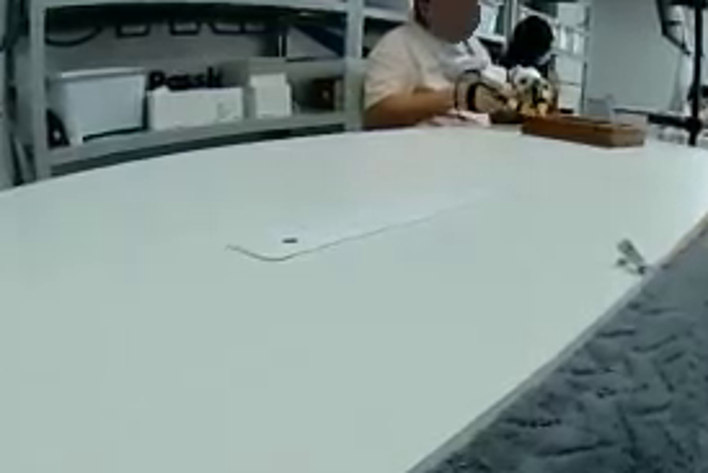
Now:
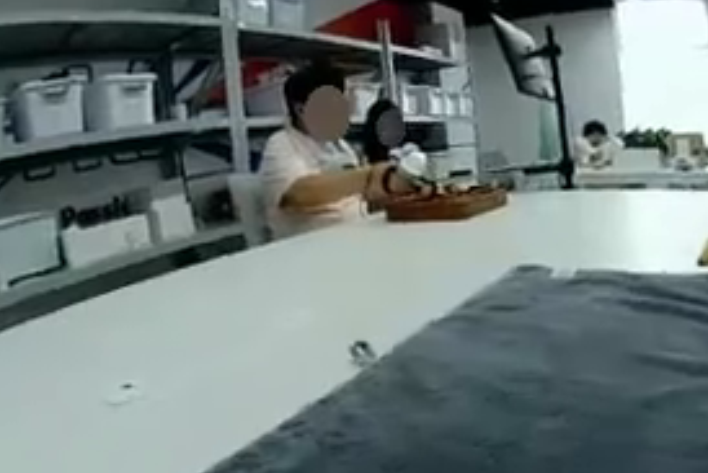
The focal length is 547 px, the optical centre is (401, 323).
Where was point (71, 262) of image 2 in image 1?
[154, 125]
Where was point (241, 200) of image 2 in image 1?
[349, 89]
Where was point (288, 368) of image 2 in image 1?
[531, 254]
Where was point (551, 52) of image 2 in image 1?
[697, 5]
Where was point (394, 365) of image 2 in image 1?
[686, 279]
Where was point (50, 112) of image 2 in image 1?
out of view
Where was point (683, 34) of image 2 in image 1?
out of view
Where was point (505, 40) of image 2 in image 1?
out of view
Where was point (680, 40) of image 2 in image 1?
out of view
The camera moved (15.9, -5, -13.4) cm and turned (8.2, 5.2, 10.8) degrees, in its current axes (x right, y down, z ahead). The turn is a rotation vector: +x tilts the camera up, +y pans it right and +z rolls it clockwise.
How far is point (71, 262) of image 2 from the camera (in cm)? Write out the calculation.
In image 1: (154, 125)
Lens distortion: too large to triangulate
Depth ≈ 208.2 cm
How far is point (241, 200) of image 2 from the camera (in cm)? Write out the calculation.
In image 1: (349, 89)
Lens distortion: too large to triangulate
Depth ≈ 219.6 cm
